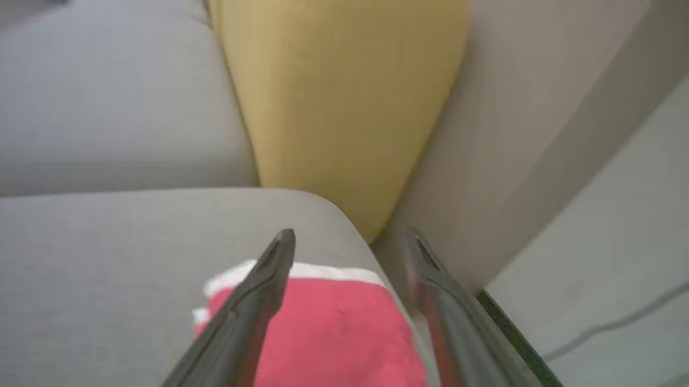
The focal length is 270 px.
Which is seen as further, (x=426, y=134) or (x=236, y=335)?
(x=426, y=134)

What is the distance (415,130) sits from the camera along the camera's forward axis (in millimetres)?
453

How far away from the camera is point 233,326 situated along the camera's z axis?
6.6cm

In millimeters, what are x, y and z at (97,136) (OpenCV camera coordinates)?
(-386, -123, 400)

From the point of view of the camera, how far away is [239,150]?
1.613 feet

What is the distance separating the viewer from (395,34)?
1.132 feet

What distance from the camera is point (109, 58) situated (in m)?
0.610

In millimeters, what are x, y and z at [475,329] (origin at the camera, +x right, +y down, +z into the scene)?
(32, 28, 65)

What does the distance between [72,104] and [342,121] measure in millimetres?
468

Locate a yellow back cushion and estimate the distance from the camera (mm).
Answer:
(344, 97), 377 mm

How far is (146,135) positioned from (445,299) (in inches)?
20.77

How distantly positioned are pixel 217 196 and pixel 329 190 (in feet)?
0.639

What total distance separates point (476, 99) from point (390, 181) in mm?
196

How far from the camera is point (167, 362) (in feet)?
0.603

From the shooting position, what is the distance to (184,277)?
23.9 centimetres

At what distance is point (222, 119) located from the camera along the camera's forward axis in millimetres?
542

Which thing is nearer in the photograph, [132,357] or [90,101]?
[132,357]

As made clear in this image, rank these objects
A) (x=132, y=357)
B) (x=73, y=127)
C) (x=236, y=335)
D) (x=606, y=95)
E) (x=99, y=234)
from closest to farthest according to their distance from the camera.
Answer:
(x=236, y=335) → (x=132, y=357) → (x=99, y=234) → (x=606, y=95) → (x=73, y=127)
